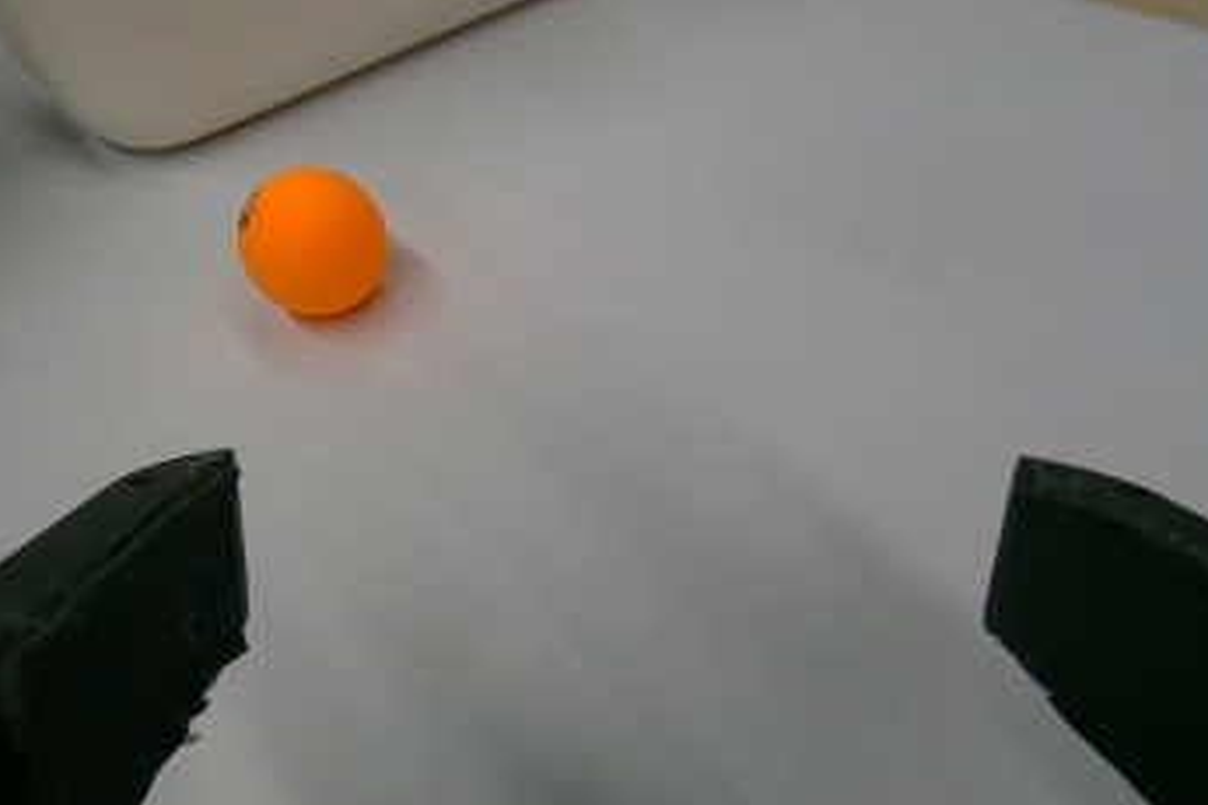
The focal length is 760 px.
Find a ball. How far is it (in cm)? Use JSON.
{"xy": [313, 239], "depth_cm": 19.7}
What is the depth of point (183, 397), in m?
0.207
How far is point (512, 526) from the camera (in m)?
0.174
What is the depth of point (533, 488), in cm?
18.0
